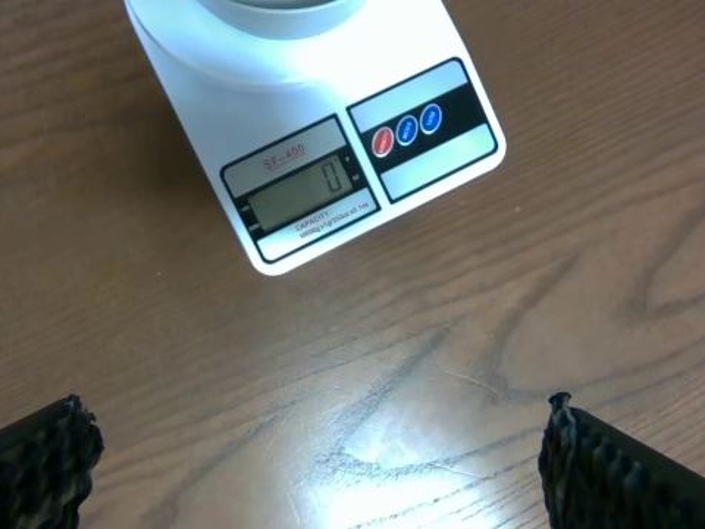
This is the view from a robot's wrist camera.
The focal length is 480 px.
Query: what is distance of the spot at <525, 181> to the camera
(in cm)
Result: 27.9 centimetres
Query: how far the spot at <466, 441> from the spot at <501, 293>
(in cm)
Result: 8.5 centimetres
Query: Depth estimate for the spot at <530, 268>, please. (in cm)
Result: 27.6 centimetres
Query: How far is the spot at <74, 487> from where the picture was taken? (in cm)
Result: 8.9 centimetres
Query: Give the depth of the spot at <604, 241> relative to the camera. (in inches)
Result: 11.1 inches
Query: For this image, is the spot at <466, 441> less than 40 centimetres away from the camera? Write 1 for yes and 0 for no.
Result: 1
